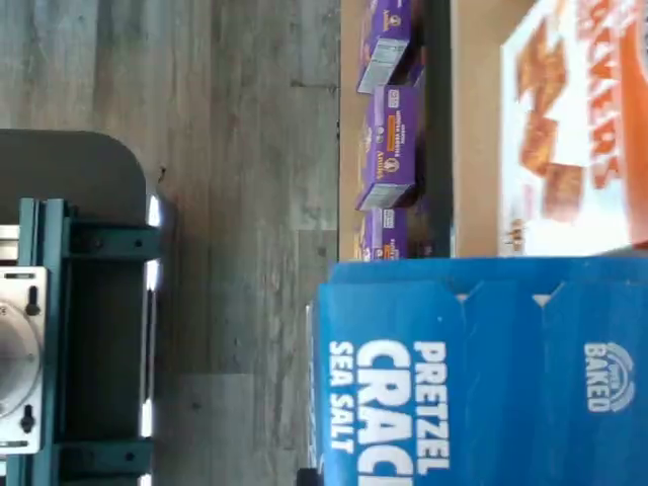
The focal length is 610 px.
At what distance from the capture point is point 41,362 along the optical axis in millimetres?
618

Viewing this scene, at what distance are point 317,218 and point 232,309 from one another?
0.709 ft

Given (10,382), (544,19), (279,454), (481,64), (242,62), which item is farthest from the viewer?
(242,62)

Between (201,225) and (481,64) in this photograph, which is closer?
(481,64)

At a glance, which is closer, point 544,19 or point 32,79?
point 544,19

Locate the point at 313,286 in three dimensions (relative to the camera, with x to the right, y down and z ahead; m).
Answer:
(-0.033, 0.056, 1.058)

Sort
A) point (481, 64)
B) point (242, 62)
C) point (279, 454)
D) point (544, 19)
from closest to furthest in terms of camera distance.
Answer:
point (544, 19)
point (481, 64)
point (279, 454)
point (242, 62)

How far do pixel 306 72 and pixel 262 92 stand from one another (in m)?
0.088

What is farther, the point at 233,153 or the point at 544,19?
the point at 233,153

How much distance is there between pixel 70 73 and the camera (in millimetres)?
1067

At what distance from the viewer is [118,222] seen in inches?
27.26

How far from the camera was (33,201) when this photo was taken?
648 millimetres

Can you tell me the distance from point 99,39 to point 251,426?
2.360 ft

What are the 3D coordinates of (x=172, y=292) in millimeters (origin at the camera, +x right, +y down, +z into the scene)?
(-271, 65, 1036)

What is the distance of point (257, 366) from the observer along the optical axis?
1.032 m

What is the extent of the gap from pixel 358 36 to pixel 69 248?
630 mm

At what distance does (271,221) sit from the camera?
1.066 metres

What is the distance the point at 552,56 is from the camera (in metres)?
0.287

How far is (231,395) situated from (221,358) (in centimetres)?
6.3

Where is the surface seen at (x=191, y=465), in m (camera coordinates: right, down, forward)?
(-0.230, 0.344, 1.002)

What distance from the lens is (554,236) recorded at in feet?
0.917

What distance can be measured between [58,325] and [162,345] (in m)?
0.395

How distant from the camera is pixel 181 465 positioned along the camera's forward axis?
100.1cm
